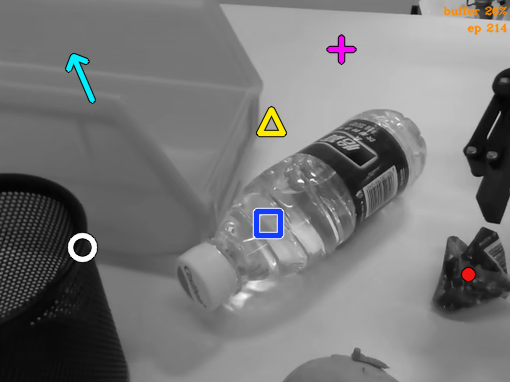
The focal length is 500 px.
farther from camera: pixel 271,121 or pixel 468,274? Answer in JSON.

{"result": "pixel 271,121"}

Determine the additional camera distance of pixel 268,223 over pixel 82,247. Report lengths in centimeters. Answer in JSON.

{"result_cm": 9.0}

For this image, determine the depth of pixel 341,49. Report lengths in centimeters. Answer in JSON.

{"result_cm": 53.6}

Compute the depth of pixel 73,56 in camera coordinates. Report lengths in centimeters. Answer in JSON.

{"result_cm": 36.1}

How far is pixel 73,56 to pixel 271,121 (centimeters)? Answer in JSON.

{"result_cm": 16.3}

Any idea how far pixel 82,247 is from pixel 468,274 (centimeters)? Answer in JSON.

{"result_cm": 19.4}

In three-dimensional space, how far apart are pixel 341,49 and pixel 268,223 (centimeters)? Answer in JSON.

{"result_cm": 32.9}

